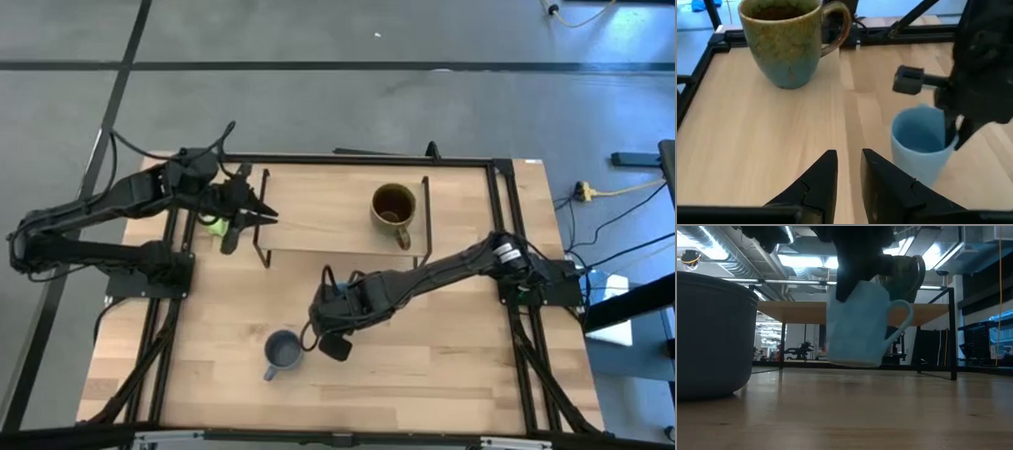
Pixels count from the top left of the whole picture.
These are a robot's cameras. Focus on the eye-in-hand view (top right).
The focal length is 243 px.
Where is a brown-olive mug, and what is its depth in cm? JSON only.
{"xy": [784, 32], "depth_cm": 28.3}
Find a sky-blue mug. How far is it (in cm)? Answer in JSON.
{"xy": [923, 142], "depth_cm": 37.9}
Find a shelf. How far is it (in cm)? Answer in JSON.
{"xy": [758, 130], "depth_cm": 30.8}
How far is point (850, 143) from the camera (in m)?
0.470
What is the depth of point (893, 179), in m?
0.075
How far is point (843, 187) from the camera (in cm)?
25.0
